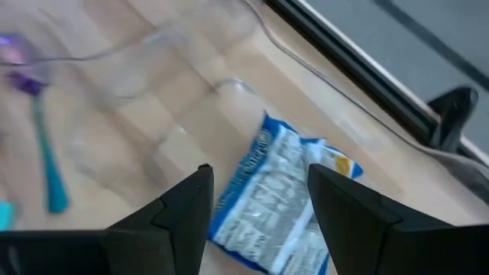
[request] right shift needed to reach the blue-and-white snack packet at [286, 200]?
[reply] yes
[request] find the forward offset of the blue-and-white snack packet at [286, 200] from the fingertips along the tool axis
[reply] 3.4 inches
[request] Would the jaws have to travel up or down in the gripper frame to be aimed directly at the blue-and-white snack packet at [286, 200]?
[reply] down
